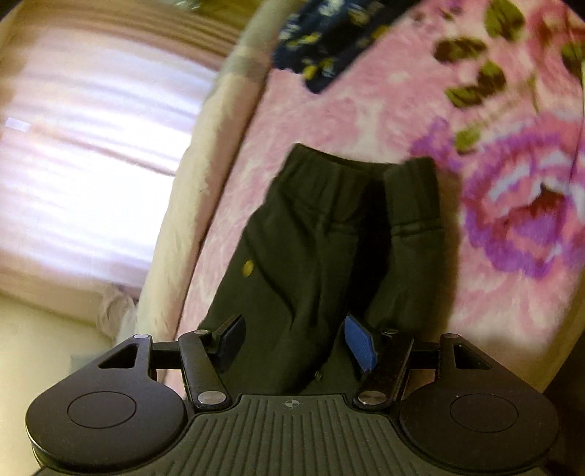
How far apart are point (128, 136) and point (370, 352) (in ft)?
6.58

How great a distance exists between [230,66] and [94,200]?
5.083ft

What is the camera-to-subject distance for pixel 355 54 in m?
0.29

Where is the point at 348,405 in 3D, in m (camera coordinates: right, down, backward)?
(0.013, 0.035, -0.056)

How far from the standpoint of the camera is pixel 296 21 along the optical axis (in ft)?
1.12

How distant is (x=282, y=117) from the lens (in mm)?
492

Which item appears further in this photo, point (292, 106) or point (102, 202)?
point (102, 202)

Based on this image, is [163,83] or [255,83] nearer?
[255,83]

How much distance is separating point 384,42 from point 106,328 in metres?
2.48

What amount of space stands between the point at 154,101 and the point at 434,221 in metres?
1.96

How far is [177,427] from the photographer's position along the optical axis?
4.6 centimetres

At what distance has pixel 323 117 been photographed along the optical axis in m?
0.34

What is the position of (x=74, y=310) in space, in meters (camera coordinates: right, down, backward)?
(-1.863, 0.469, -1.771)

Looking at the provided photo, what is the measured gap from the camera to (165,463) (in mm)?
36

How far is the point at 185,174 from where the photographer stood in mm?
853

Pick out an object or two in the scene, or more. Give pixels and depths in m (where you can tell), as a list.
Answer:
- bright flowered blanket (519, 205): 0.115 m
- navy patterned garment (329, 40): 0.287 m
- curtained window (91, 165)

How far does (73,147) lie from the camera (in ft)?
4.45
